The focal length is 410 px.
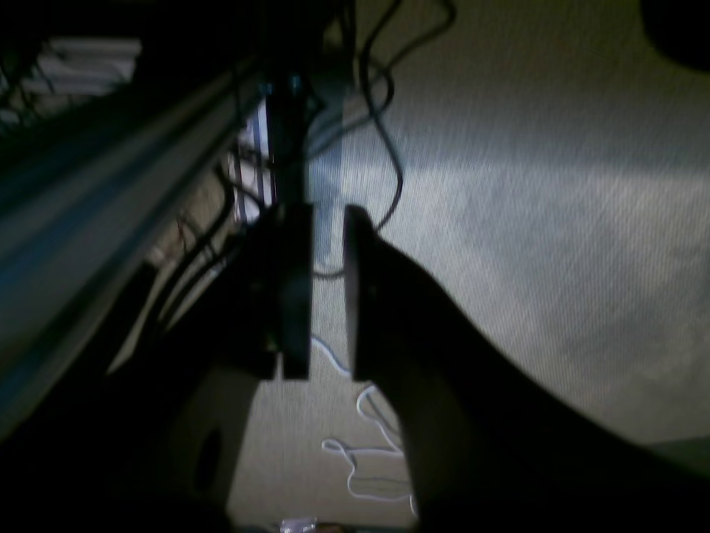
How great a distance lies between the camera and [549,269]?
0.73 metres

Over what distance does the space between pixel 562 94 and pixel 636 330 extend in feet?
1.64

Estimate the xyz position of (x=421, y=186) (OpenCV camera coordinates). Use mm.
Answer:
(100, -123, 636)

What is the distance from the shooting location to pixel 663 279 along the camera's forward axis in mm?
743

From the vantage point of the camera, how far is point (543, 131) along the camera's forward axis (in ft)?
1.95

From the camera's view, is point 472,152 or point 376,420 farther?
point 376,420

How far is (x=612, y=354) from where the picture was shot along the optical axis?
845 mm

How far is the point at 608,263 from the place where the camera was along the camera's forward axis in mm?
723

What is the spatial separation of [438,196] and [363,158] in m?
0.13

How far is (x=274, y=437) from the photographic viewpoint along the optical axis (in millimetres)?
1020

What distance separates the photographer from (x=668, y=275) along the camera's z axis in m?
0.74

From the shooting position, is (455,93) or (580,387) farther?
(580,387)

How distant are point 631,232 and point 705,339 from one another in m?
0.33

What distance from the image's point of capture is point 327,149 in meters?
0.60

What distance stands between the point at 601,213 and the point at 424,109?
1.093 ft

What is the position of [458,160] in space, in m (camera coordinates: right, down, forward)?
(0.152, -0.157, 0.614)

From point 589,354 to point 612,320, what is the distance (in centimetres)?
8.9

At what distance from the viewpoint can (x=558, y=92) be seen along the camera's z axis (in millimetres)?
565

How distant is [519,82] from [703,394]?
818 mm

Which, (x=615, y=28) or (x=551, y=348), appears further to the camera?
(x=551, y=348)

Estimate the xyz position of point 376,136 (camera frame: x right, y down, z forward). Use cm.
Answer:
(2.9, -18.8, 59.2)
